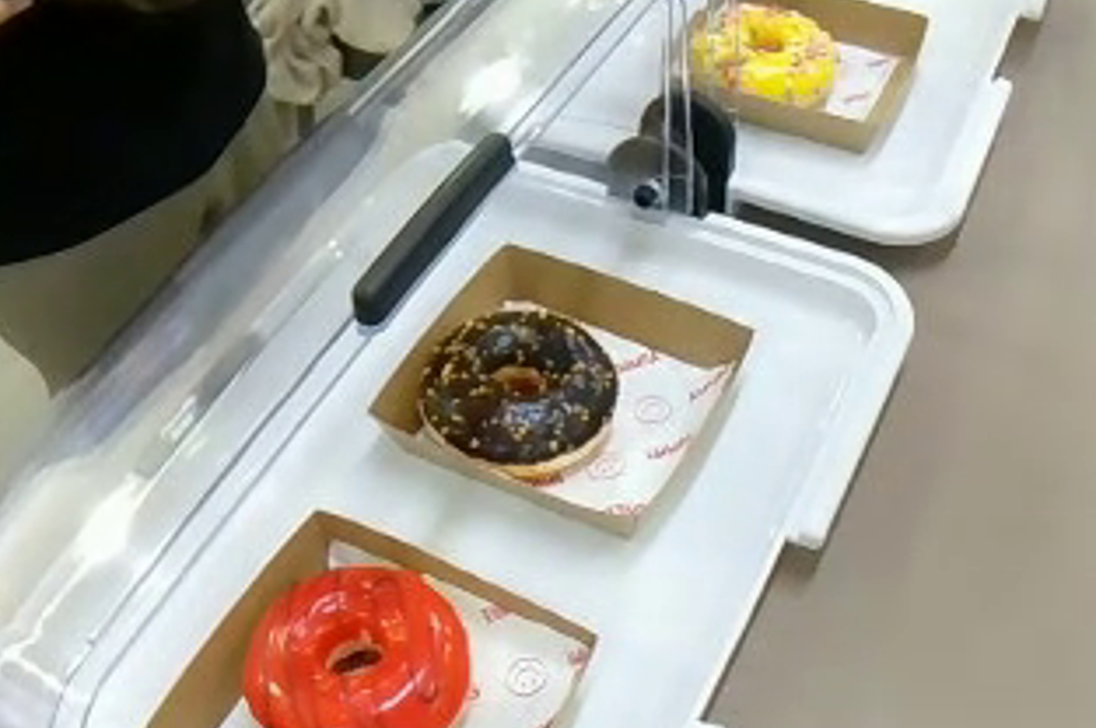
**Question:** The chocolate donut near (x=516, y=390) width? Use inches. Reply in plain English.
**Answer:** The chocolate donut near (x=516, y=390) measures 3.6in across.

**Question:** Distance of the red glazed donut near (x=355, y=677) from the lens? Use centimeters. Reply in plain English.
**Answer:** The distance between the lens and the red glazed donut near (x=355, y=677) is 48.7cm.

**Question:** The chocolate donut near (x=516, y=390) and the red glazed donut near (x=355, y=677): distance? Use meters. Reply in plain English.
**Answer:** Going straight from the chocolate donut near (x=516, y=390) to the red glazed donut near (x=355, y=677) covers 0.166m.

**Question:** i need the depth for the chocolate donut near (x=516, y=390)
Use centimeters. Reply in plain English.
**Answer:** The chocolate donut near (x=516, y=390) appears at a camera distance of 58.9cm.

